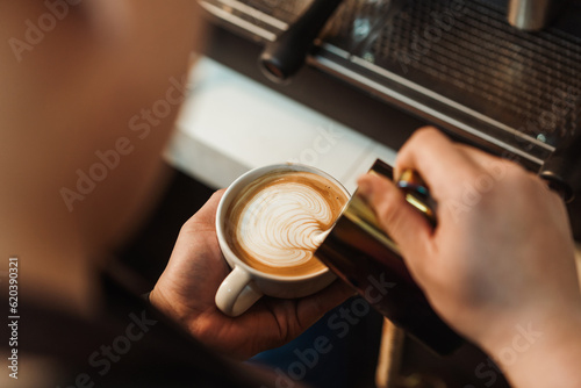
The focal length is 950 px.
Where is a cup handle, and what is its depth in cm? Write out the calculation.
Location: (237, 293)
Edges: (227, 314), (246, 272)
Size in the image = sqrt((246 - 227)^2 + (314 - 272)^2) = 46 px
Real size: about 3.2 cm
Distance from the camera = focal length * real size / size in the image = 950 * 3.2 / 46 = 66.1 cm
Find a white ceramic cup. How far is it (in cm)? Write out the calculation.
Location: (255, 278)
Edges: (245, 310), (270, 165)
Size in the image = sqrt((270 - 245)^2 + (310 - 165)^2) = 147 px
Real size: about 10.0 cm
Distance from the camera = focal length * real size / size in the image = 950 * 10.0 / 147 = 64.6 cm
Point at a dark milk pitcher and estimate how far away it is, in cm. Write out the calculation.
Location: (385, 264)
Edges: (354, 194), (438, 352)
Size in the image = sqrt((438 - 354)^2 + (352 - 194)^2) = 179 px
Real size: about 11.5 cm
Distance from the camera = focal length * real size / size in the image = 950 * 11.5 / 179 = 61.0 cm
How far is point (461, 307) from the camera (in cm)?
59.4
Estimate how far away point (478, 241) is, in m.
0.584
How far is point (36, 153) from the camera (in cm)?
43.8
